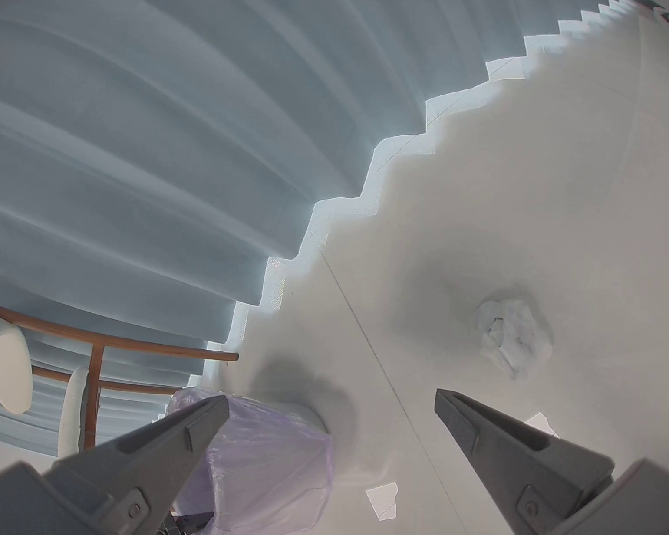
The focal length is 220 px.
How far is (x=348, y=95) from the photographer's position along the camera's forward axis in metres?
0.40

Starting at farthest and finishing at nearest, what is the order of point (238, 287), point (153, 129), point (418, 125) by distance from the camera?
point (238, 287) → point (418, 125) → point (153, 129)

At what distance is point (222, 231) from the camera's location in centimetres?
49.6

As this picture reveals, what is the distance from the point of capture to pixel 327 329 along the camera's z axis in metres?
0.45

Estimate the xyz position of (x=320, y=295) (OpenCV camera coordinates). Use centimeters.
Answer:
(-3.1, 6.1, 49.5)

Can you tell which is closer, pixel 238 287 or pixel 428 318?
pixel 428 318

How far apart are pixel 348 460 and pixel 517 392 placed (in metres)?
0.30

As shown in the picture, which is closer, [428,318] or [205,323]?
[428,318]

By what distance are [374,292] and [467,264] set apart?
0.557 feet

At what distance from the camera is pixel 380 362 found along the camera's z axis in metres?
0.35

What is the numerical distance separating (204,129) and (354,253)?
15.09 inches

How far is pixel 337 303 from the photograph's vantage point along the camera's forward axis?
458 millimetres

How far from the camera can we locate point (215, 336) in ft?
2.02

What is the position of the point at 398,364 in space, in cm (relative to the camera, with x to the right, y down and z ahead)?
(10.4, 15.5, 33.3)

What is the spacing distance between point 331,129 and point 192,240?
0.37m

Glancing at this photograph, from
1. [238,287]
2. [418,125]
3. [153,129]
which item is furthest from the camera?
[238,287]

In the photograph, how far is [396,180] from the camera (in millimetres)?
479

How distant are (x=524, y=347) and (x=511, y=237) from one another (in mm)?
174

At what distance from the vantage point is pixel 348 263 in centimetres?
47.8

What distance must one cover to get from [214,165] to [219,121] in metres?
0.08

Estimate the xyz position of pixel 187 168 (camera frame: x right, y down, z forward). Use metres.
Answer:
(-0.252, -0.176, 0.333)

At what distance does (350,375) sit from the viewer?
377 millimetres

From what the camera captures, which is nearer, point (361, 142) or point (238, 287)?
point (361, 142)
